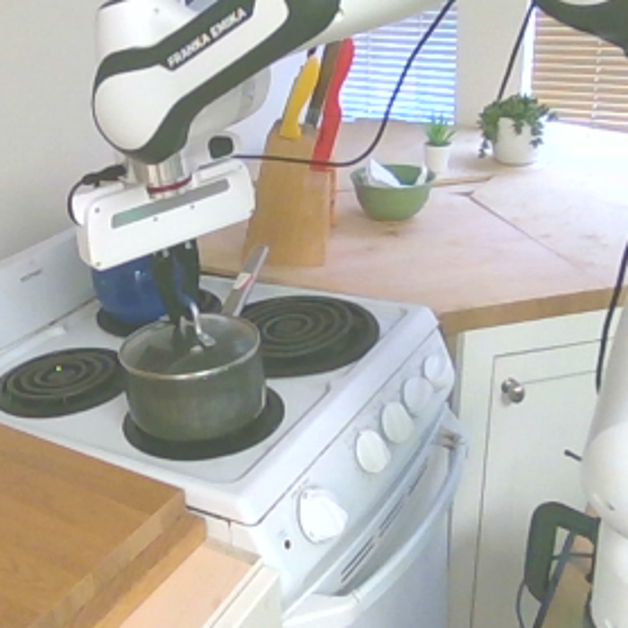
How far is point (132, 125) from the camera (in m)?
0.76
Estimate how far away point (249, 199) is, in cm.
98.6
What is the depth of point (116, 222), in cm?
92.1
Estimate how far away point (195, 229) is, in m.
0.97
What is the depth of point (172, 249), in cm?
96.9
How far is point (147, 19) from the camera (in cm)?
84.0
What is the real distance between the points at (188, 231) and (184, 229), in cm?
0.6
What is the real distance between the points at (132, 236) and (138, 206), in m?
0.03
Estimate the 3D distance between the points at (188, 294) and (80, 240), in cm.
14.3
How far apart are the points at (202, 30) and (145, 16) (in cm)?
16.2
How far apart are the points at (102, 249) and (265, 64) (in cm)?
30.2
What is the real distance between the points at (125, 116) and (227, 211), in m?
0.25
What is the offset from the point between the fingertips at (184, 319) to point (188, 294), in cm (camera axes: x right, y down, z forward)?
0.5, -2.8, -2.1
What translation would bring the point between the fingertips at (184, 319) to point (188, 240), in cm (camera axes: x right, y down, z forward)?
0.5, -8.5, -4.2
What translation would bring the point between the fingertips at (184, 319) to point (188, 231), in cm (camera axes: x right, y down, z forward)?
0.5, -9.4, -5.4
